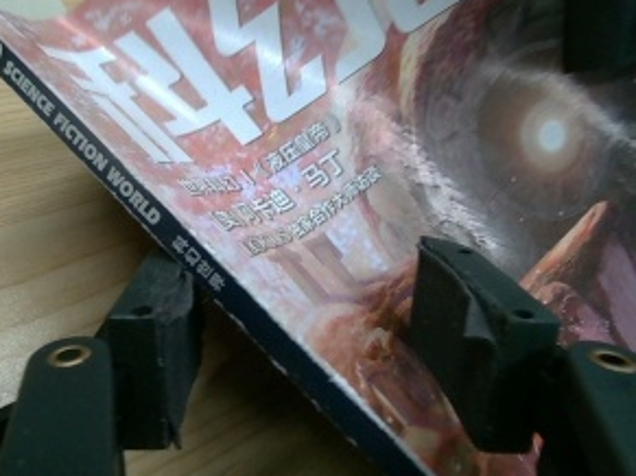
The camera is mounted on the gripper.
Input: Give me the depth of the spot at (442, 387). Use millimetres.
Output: 88 millimetres
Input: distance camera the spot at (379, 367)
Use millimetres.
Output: 95 millimetres
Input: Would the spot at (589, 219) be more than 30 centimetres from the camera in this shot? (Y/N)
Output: N
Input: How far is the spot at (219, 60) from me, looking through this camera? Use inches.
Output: 4.9 inches
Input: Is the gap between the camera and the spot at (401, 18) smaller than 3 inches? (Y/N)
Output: N
